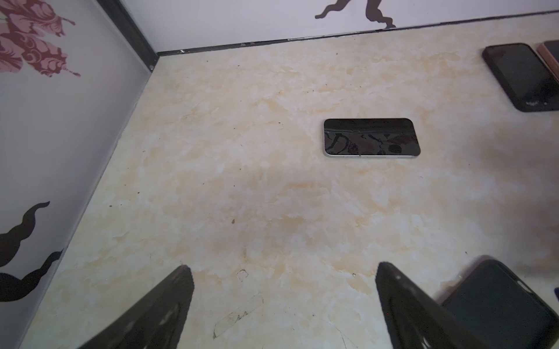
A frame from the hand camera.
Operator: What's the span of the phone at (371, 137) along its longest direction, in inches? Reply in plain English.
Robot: 5.7 inches or so.
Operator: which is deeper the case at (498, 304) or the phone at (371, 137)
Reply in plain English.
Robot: I'd go with the phone.
